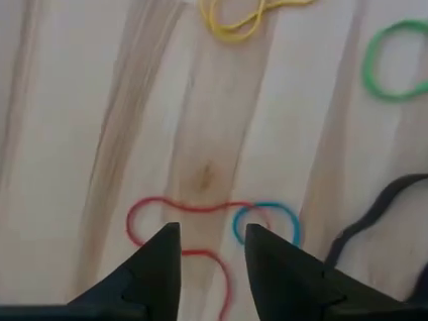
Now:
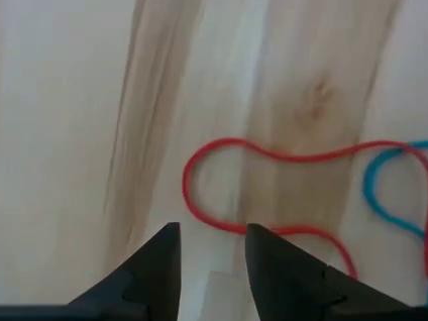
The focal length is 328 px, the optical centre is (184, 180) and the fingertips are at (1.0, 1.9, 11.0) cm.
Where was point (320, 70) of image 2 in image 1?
[207, 161]
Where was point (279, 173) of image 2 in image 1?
[183, 218]
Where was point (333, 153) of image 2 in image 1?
[215, 207]
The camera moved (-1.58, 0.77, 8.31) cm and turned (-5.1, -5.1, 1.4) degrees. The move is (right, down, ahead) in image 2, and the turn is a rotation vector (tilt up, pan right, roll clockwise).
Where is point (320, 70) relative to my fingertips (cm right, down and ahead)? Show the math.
Same point in image 1: (207, 161)
Lens distortion: small
With the camera's turn undone = (207, 161) rotated by (5.1, 5.1, -1.4) degrees = (236, 130)
Shift in x = 236 - 320 = -84 px
Pixels from centre = 236 - 184 = 52 px
Depth = (focal length * move right - pixels from centre * move ahead) / shift = (328 * (-1.58) - 52 * 8.31) / (-84) = (-518.24 - 432.12) / (-84) = -950.36 / (-84) = 11.3 cm
Right of the camera = (x - centre x) * depth / focal length = (320 - 184) * 11.3 / 328 = 4.7 cm
Down from the camera = (y - centre y) * depth / focal length = (70 - 180) * 11.3 / 328 = -3.8 cm
From the fingertips = (right, down, depth) - fingertips = (4.7, -3.8, 11.3) - (1.0, 1.9, 11.0) = (3.7, -5.7, 0.3) cm
Between the fingers? no
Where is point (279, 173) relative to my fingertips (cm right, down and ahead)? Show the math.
Same point in image 1: (183, 218)
Lens distortion: small
With the camera's turn undone = (183, 218) rotated by (5.1, 5.1, -1.4) degrees = (213, 188)
Shift in x = 213 - 279 = -66 px
Pixels from centre = 213 - 184 = 29 px
Depth = (focal length * move right - pixels from centre * move ahead) / shift = (328 * (-1.58) - 29 * 8.31) / (-66) = (-518.24 - 240.99) / (-66) = -759.23 / (-66) = 11.5 cm
Right of the camera = (x - centre x) * depth / focal length = (279 - 184) * 11.5 / 328 = 3.3 cm
Down from the camera = (y - centre y) * depth / focal length = (173 - 180) * 11.5 / 328 = -0.2 cm
From the fingertips = (right, down, depth) - fingertips = (3.3, -0.2, 11.5) - (1.0, 1.9, 11.0) = (2.3, -2.1, 0.5) cm
Between the fingers? no
